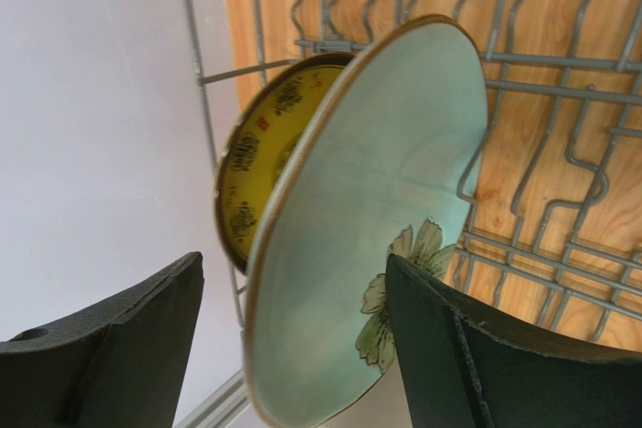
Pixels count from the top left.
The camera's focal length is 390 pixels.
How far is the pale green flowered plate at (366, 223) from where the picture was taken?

~7.2in.

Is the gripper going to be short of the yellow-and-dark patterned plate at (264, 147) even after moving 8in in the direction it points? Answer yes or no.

No.

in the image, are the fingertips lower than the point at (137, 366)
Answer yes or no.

No.

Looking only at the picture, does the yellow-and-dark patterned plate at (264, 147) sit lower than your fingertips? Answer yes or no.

No.

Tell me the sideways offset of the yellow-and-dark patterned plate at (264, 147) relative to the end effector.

Left by 0.7in.

